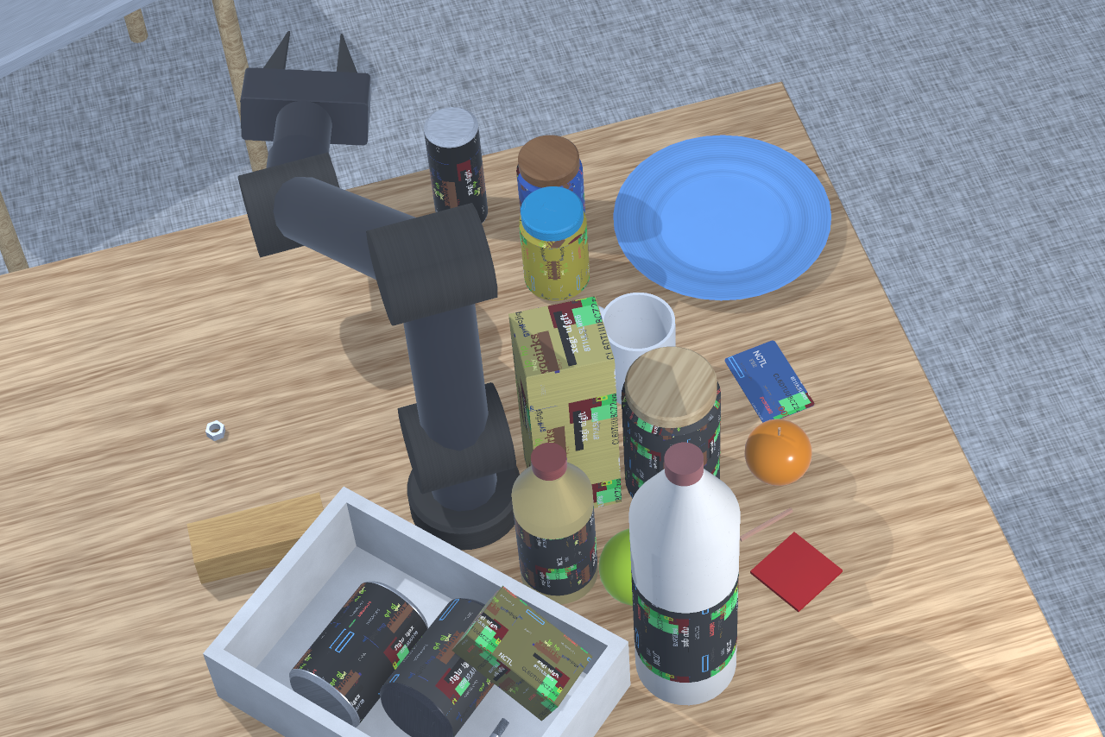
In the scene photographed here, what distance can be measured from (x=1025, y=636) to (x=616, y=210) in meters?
0.602

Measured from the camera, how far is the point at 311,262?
2258 millimetres

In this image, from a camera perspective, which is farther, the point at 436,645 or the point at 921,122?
the point at 921,122

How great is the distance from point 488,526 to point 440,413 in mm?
159

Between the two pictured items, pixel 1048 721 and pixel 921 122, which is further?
pixel 921 122

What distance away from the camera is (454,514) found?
202.5cm

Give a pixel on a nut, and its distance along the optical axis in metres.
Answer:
(213,426), 2.136 metres

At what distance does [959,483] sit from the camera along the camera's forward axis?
6.755 ft

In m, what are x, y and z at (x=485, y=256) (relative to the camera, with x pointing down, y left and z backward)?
(-0.087, 0.052, -1.755)

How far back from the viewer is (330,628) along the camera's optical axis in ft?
6.307

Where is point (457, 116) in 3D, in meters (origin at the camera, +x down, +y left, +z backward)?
(-0.244, 0.092, -2.184)

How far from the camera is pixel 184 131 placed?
3.344m

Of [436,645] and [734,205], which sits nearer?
[436,645]

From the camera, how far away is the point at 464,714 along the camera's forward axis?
6.182 ft

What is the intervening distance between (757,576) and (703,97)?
1450 millimetres

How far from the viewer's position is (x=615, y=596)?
77.65 inches

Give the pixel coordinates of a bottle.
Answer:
(555, 526)

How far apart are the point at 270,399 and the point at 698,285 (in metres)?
0.430

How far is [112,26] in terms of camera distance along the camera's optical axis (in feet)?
11.439
